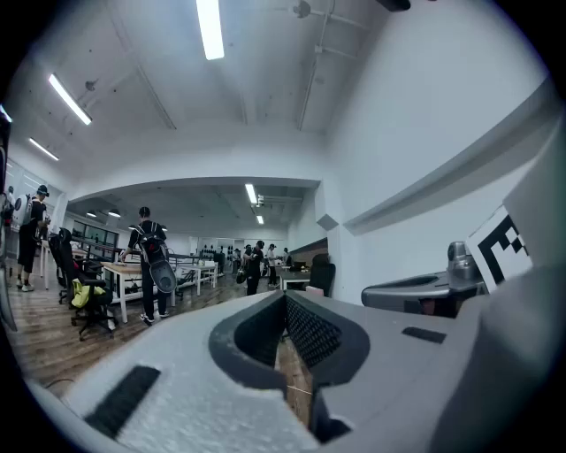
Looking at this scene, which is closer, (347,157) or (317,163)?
(347,157)

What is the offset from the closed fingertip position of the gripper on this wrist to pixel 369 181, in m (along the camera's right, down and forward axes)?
(0.757, -0.442, 0.925)

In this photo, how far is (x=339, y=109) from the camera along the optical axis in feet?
4.72

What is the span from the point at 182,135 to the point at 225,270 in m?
4.77

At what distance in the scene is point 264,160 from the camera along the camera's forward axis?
1795mm

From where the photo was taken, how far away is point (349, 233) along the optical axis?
1511 millimetres

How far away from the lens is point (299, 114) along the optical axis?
1835mm

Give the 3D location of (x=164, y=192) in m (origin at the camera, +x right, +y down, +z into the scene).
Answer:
(-4.087, -1.141, 3.647)

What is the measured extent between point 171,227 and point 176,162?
422.9 cm

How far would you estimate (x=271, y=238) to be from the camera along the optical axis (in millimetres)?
5556

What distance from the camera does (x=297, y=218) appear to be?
4.54 metres

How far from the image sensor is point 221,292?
3485 millimetres

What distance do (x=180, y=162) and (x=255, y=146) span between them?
1.23 meters

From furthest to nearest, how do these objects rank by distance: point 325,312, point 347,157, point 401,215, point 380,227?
1. point 347,157
2. point 380,227
3. point 401,215
4. point 325,312

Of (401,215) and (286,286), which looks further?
(286,286)

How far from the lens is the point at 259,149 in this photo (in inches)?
72.50

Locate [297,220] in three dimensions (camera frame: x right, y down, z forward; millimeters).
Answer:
(493, -158, 4525)

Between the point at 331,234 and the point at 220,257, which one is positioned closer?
the point at 331,234

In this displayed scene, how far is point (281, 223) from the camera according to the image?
5769 millimetres

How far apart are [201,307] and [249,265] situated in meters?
1.38

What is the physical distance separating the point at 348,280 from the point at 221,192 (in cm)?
426.8

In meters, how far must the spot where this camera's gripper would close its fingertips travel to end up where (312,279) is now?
1.91

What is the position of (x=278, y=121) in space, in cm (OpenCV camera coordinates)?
(-9.0, -185.5, 202.6)

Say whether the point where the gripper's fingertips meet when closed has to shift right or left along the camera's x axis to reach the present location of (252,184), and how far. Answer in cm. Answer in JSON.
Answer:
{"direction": "left", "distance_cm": 46.3}

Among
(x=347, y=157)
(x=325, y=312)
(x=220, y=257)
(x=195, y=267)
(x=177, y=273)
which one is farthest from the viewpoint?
(x=220, y=257)

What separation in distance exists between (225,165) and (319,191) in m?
1.40

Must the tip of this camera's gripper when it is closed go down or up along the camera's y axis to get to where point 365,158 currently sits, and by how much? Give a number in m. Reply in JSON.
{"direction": "up", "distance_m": 0.679}
